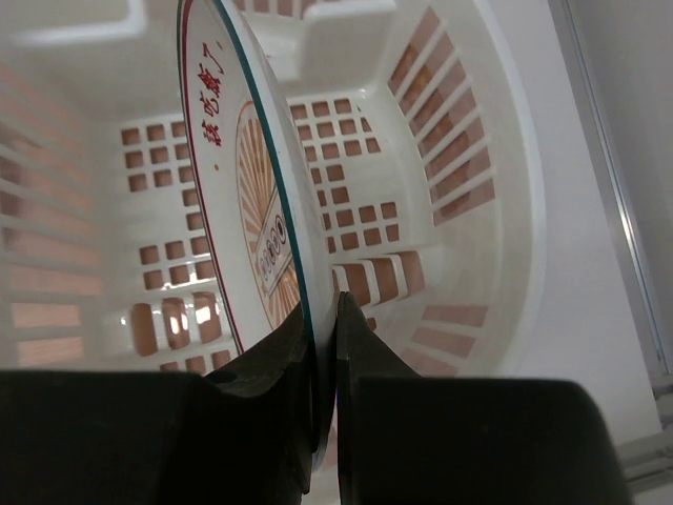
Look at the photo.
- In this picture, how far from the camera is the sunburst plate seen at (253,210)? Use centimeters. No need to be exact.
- 20 centimeters
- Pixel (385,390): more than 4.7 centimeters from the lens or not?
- No
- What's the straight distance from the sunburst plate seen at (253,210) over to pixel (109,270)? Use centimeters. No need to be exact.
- 20 centimeters
